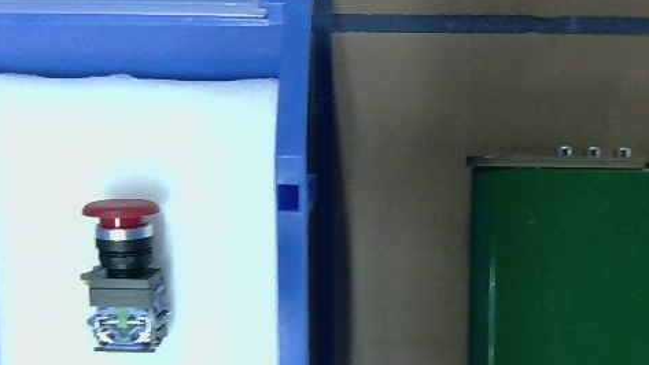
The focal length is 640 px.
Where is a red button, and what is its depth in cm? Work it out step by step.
Pixel: (124, 212)
Edges: (83, 214), (155, 214)
Apparent span = 155 - 83 = 72 px
Actual span: about 3.5 cm
Depth = focal length * actual span / apparent span = 640 * 3.5 / 72 = 31.1 cm
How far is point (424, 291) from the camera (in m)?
0.39
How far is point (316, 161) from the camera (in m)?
0.38
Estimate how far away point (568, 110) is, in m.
0.37
